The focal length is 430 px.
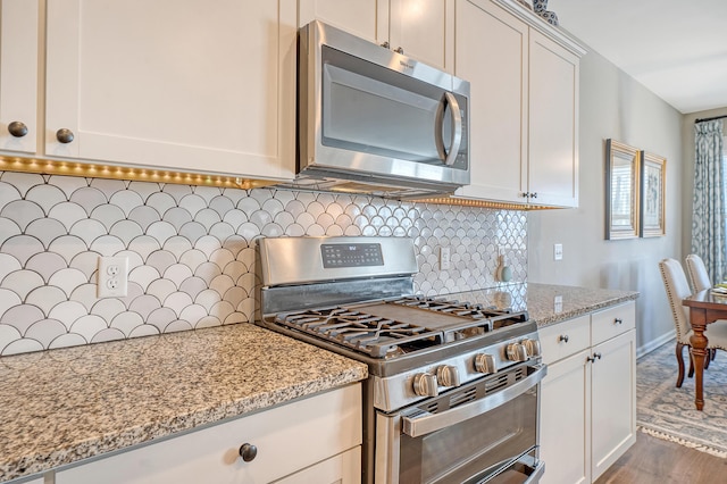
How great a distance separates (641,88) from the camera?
4.13 m

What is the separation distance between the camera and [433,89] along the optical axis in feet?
5.02

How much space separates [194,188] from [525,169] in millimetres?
1489

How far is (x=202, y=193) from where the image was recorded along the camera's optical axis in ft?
4.44

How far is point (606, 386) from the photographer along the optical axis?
2.02 metres

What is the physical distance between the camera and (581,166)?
3211mm

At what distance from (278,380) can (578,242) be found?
292cm

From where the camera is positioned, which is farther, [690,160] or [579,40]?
[690,160]

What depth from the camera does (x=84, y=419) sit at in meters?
0.70

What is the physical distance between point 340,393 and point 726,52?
4.16m

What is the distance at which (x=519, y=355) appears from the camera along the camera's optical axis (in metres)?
1.32

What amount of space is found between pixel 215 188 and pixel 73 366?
628mm

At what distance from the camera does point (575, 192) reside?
2.40 metres

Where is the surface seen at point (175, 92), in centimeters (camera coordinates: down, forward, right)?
(-35, 103, -44)

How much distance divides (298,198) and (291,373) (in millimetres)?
792

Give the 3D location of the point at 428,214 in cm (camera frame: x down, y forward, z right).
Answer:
(-13, 207, 31)

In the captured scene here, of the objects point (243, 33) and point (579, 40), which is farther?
point (579, 40)

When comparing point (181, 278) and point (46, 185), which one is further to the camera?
point (181, 278)

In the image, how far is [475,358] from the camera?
120 centimetres

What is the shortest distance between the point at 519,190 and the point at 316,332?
1284mm

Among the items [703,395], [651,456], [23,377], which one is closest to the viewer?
[23,377]

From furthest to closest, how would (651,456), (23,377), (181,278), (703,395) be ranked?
(703,395) > (651,456) > (181,278) > (23,377)

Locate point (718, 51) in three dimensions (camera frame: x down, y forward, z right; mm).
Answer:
(-1473, 3357, 2748)
